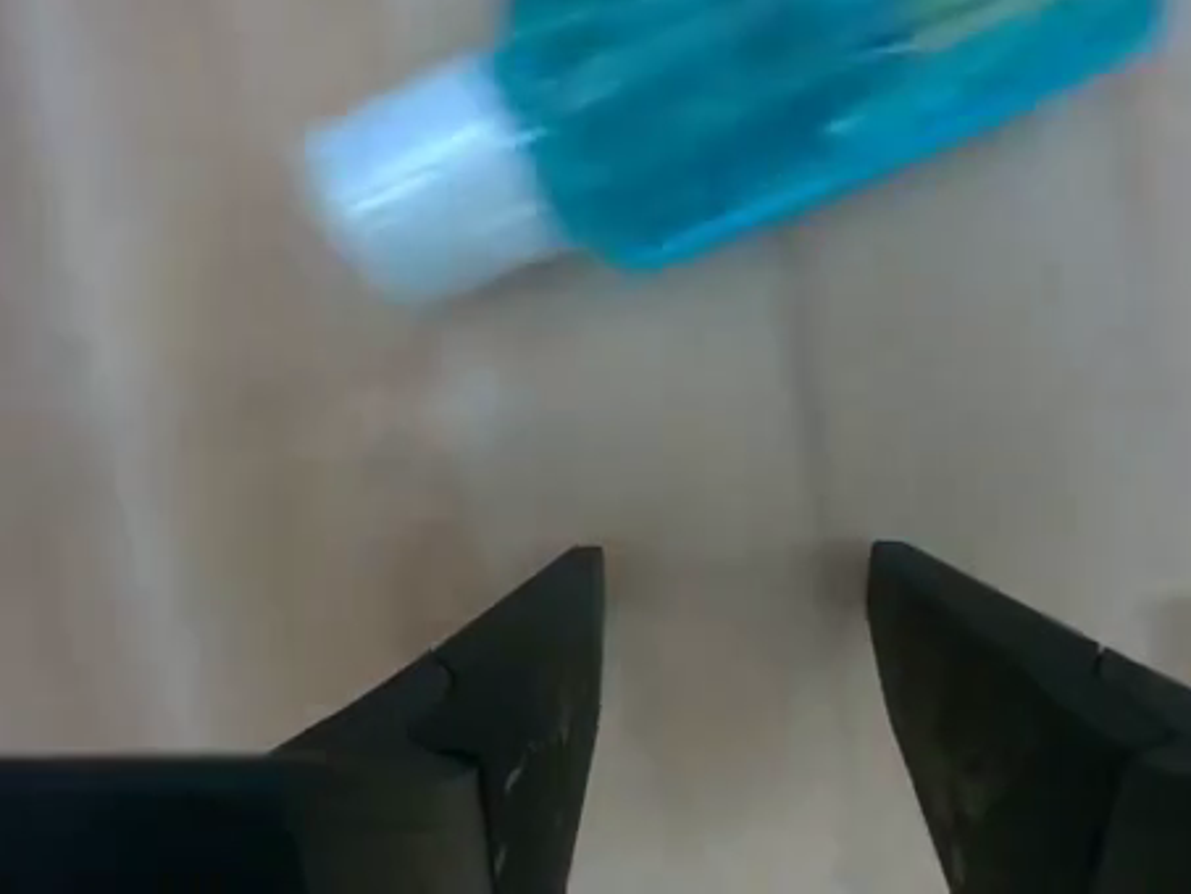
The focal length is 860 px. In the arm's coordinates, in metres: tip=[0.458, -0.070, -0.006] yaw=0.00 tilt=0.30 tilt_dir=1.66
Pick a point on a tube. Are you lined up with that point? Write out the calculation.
Tube: pixel (740, 80)
Spot straight below the gripper: (745, 573)
Offset right in the picture ≈ -0.002 m
Offset up in the picture ≈ 0.058 m
Picture right, in the arm's axes = (cos(yaw), sin(yaw)) = (cos(0.00), sin(0.00)) = (1.000, 0.000)
Picture up, in the arm's axes = (-sin(yaw), cos(yaw)) = (0.000, 1.000)
Move = offset right × picture right + offset up × picture up = -0.002 × (1.000, 0.000) + 0.058 × (0.000, 1.000) = (-0.002, 0.058) m
New position = tip + move = (0.458, -0.070) + (-0.002, 0.058) = (0.456, -0.012) m
Distance to move = √((-0.002)² + 0.058²) = 0.058 m
Lined up (within 0.02 m)? 0.058 ≥ 0.02, so no
